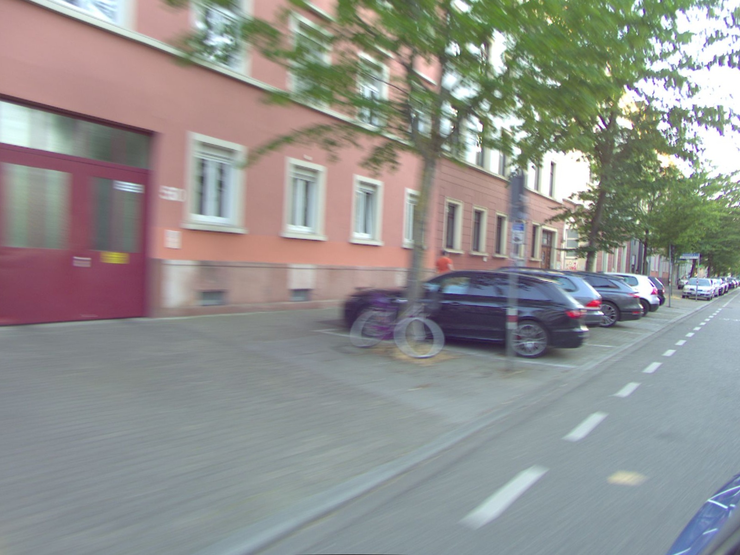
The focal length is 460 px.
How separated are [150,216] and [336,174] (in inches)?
206

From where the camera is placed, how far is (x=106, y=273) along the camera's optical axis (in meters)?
8.31

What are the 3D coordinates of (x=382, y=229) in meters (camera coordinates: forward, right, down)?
(14.26, 0.39, -1.43)

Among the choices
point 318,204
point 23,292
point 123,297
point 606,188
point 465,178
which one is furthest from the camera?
point 465,178

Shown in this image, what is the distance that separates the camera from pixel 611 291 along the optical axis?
12967mm

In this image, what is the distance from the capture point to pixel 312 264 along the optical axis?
12042 mm

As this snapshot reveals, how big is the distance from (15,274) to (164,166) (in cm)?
312

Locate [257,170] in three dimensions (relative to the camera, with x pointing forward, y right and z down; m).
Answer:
(10.51, -2.60, -2.39)

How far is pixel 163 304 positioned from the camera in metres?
8.92

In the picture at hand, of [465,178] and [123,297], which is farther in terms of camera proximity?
[465,178]

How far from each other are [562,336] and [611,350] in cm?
178

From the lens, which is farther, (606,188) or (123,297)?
(606,188)

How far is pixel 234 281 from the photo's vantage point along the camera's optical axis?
33.6 feet

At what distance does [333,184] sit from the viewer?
1248cm

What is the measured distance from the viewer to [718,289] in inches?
1406

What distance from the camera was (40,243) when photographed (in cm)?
748

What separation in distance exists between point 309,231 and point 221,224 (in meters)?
2.85

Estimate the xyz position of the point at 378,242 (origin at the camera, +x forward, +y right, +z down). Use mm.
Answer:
(13973, 238, -1039)

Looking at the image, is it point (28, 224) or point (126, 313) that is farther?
point (126, 313)

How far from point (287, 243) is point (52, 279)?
510 centimetres

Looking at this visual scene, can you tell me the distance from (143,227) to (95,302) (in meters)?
1.62

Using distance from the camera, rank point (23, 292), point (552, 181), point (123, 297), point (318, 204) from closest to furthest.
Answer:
point (23, 292) < point (123, 297) < point (318, 204) < point (552, 181)

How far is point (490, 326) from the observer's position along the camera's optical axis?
8293mm
